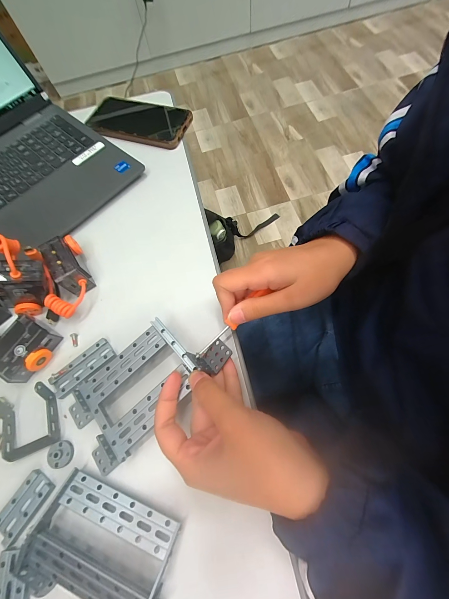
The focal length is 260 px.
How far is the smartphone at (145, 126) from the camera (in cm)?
40.1
